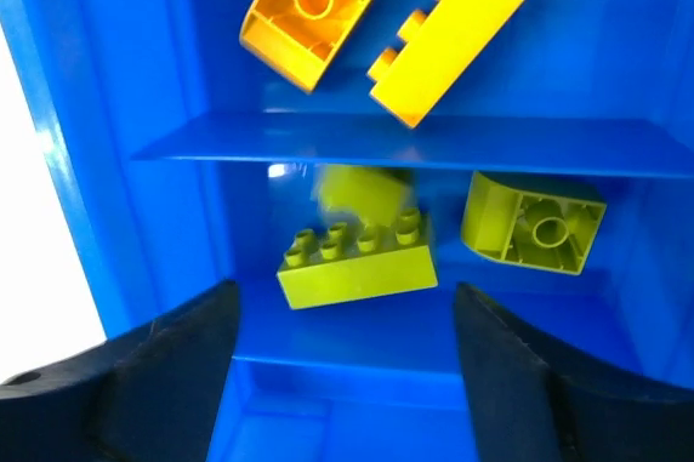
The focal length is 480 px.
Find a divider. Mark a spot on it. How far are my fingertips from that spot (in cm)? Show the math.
Where the fingertips would meet: at (344, 292), depth ≈ 14.9 cm
Divider: at (425, 140), depth ≈ 16.1 cm
Forward = object depth - fingertip depth = 16.1 - 14.9 = 1.2 cm
Right of the fingertips ≈ 2.7 cm
Down from the fingertips ≈ -5.0 cm
Distance = √(forward² + right² + down²) = √(1.2² + 2.7² + (-5.0)²) = 5.8 cm
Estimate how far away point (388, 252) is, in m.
0.187
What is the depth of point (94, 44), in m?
0.133
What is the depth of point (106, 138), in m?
0.140
